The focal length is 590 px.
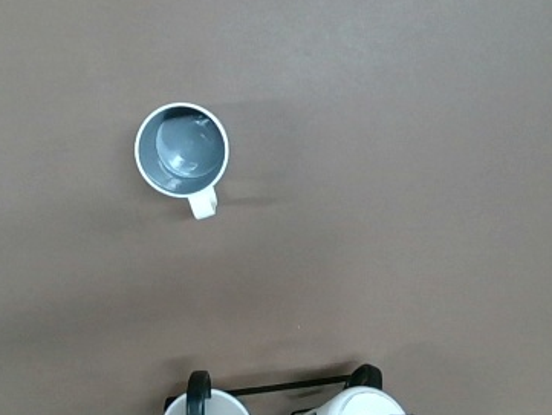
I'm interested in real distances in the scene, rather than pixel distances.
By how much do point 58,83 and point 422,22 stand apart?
369mm

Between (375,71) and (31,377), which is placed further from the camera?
(31,377)

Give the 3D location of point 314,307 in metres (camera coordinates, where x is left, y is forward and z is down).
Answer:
(-0.041, 0.641, 0.107)

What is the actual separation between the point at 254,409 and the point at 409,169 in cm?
31.4

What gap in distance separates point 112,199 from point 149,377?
0.662 feet

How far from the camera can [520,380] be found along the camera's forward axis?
2.166 ft

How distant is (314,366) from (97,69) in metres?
0.389

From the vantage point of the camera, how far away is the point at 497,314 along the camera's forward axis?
0.646 m

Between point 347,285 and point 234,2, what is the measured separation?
0.314 m

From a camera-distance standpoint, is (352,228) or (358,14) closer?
(358,14)

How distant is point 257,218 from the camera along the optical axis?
622 mm

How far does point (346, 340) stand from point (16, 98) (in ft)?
1.410

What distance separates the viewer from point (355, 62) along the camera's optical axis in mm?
597

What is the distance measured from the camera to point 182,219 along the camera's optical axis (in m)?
0.620

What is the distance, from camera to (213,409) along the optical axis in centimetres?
55.7

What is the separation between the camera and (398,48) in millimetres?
595

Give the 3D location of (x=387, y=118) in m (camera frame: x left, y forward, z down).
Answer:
(-0.113, 0.608, -0.090)

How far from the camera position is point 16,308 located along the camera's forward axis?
630 mm

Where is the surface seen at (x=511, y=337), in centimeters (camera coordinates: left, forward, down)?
(-25.6, 65.1, 14.2)

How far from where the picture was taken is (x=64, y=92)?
0.591 m
